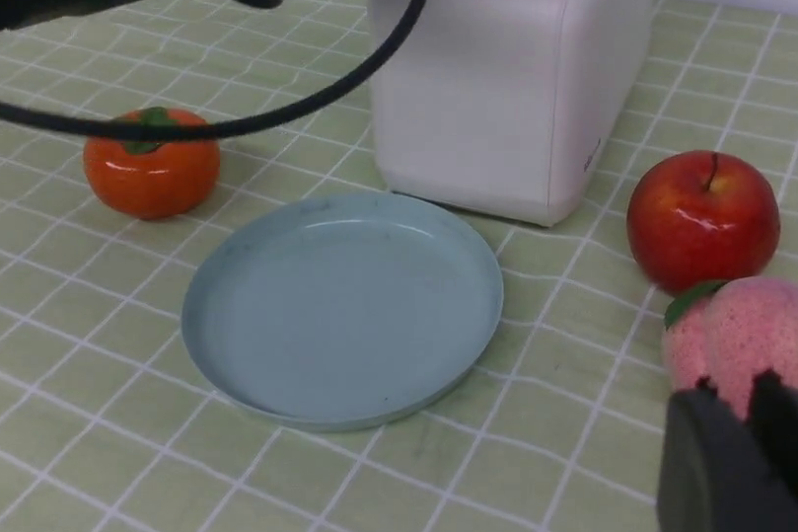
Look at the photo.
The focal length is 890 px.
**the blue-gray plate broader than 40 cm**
no

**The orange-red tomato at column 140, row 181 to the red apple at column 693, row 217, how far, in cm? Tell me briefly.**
About 33.8 cm, straight-line.

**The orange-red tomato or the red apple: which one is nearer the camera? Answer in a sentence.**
The red apple is the nearer one.

